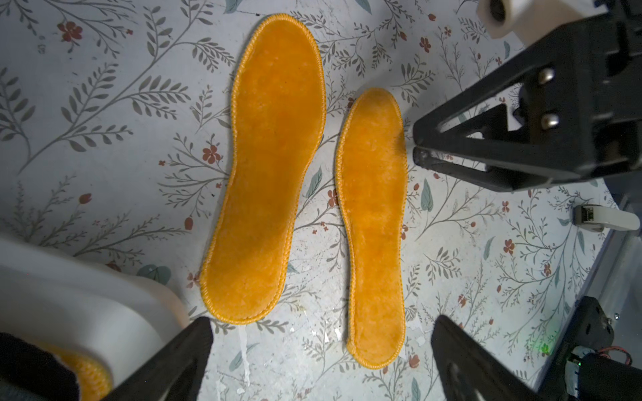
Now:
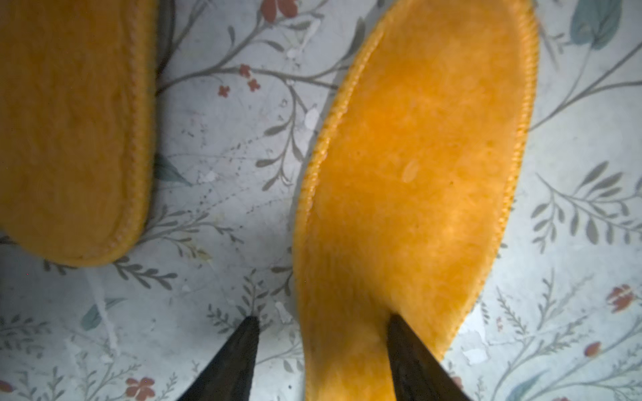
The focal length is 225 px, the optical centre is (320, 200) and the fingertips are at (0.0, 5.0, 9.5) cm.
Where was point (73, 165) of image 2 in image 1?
[257, 270]
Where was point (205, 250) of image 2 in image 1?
[303, 305]
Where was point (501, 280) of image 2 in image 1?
[422, 300]
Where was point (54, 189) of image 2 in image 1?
[246, 282]
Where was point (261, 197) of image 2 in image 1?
[328, 275]
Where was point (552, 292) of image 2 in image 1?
[440, 301]
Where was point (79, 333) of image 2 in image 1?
[227, 374]
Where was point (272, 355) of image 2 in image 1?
[333, 363]
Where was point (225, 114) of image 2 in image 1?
[314, 241]
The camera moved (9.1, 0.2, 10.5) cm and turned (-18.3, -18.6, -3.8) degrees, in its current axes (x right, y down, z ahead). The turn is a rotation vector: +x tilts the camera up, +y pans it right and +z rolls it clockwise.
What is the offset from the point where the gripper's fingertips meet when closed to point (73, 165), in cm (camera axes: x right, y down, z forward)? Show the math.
Match in image 1: (257, 270)
Lens distortion: small
Corrected for the turn = (257, 270) rotated by (18.3, 18.6, 3.8) degrees = (331, 193)
Parallax in x = 331 - 73 = 258 px
Pixels from centre = 331 - 320 = 11 px
Depth = (focal length · move right - pixels from centre · move ahead) / parallax = (225 · 9.1 - 11 · 10.5) / 258 = (2047.5 - 115.5) / 258 = 1932 / 258 = 7.5 cm
Right of the camera = (x - centre x) · depth / focal length = (73 - 320) · 7.5 / 225 = -8.2 cm
Down from the camera = (y - centre y) · depth / focal length = (165 - 200) · 7.5 / 225 = -1.2 cm
From the fingertips = (right, down, depth) - fingertips = (-8.2, -1.2, 7.5) - (0.0, 5.0, 9.5) = (-8.2, -6.2, -2.0) cm
Between the fingers? no
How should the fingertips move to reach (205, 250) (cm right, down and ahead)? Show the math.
Match in image 1: (303, 305)
Lens distortion: small
Corrected for the turn = (303, 305) rotated by (18.3, 18.6, 3.8) degrees = (372, 229)
Parallax in x = 372 - 205 = 167 px
Pixels from centre = 372 - 320 = 52 px
Depth = (focal length · move right - pixels from centre · move ahead) / parallax = (225 · 9.1 - 52 · 10.5) / 167 = (2047.5 - 546) / 167 = 1501.5 / 167 = 9.0 cm
Right of the camera = (x - centre x) · depth / focal length = (205 - 320) · 9.0 / 225 = -4.6 cm
Down from the camera = (y - centre y) · depth / focal length = (250 - 200) · 9.0 / 225 = 2.0 cm
From the fingertips = (right, down, depth) - fingertips = (-4.6, 2.0, 9.0) - (0.0, 5.0, 9.5) = (-4.6, -3.0, -0.5) cm
Between the fingers? no
